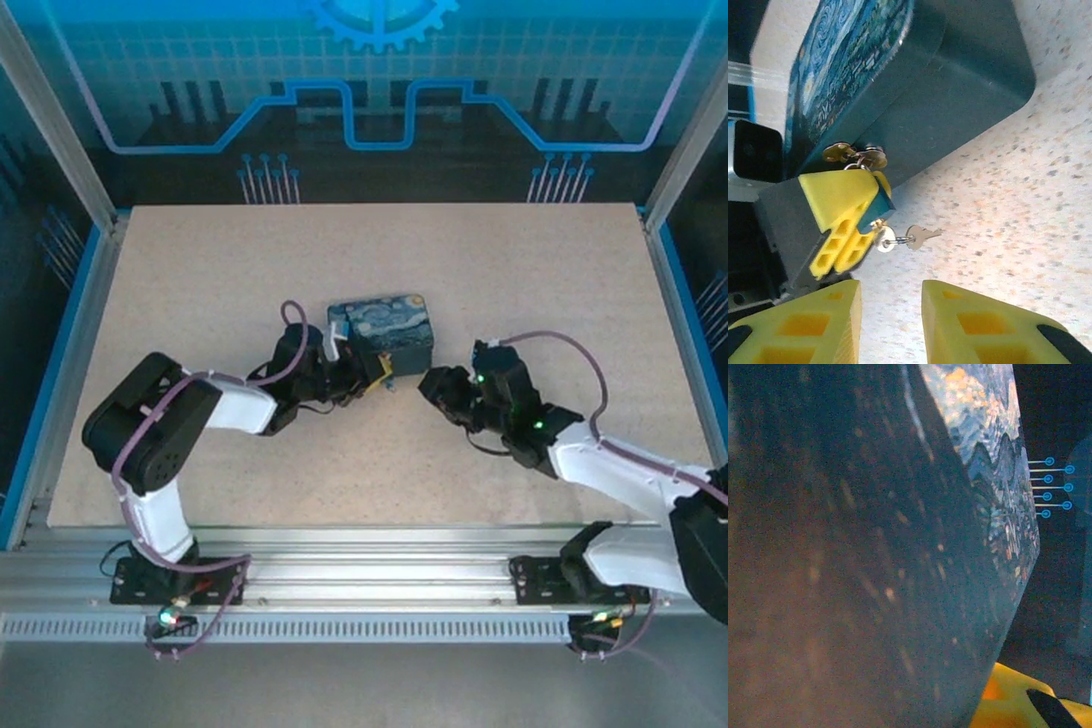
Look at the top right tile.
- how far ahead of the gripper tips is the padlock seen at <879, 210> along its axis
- 69 millimeters.
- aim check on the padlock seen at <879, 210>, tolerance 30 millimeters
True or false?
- True.
